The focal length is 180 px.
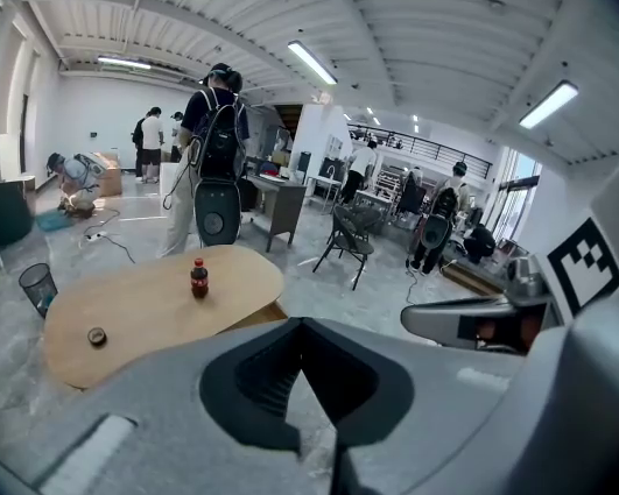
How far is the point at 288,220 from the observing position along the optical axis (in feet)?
6.50

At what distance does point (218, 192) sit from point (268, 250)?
0.97 metres

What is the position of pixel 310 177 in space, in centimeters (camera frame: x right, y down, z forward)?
(3.4, -168.5, 402.8)

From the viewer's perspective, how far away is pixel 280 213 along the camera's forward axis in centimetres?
179.4

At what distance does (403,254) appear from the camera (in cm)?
311.5

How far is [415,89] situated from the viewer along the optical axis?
219.4cm

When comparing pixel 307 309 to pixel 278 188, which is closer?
pixel 307 309

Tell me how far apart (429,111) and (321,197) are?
3.17m

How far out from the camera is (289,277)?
5.397 feet

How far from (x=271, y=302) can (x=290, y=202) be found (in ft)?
4.44

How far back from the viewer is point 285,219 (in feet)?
6.30

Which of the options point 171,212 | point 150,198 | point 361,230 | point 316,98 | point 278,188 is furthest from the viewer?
point 316,98

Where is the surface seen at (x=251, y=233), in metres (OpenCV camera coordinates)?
(-0.770, -0.180, 2.245)

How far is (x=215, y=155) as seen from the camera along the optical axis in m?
0.95

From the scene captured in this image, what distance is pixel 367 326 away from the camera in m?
1.34

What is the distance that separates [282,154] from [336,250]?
3.76m

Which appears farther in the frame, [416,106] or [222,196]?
[416,106]

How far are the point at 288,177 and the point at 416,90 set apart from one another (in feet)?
11.00

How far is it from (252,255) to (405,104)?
4.17 metres

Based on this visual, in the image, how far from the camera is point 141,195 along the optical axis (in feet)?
7.39

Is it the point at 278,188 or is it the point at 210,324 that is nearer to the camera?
the point at 210,324

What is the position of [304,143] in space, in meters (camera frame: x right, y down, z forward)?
(-0.118, -2.930, 4.475)

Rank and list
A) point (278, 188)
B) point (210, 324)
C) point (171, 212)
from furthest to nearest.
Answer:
point (278, 188), point (171, 212), point (210, 324)
